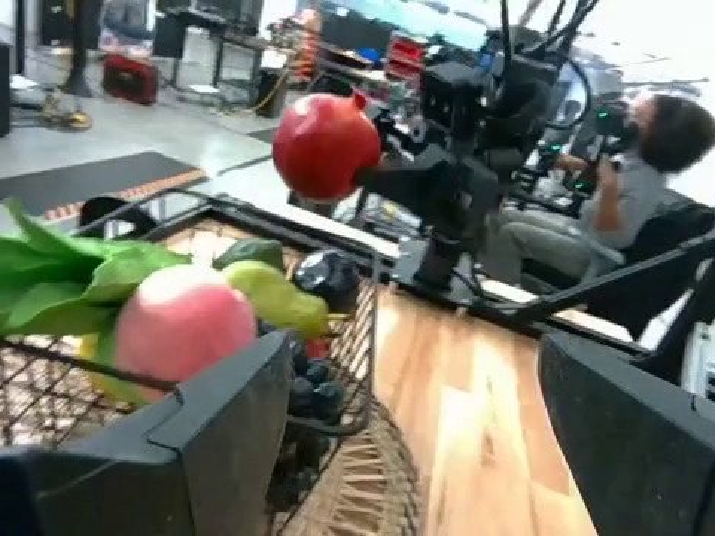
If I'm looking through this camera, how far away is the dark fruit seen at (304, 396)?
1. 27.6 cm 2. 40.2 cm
1
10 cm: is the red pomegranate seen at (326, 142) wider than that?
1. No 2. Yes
1
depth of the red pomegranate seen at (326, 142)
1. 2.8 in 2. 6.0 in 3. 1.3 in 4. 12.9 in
4
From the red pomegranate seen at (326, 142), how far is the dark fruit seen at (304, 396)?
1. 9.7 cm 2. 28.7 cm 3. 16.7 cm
3
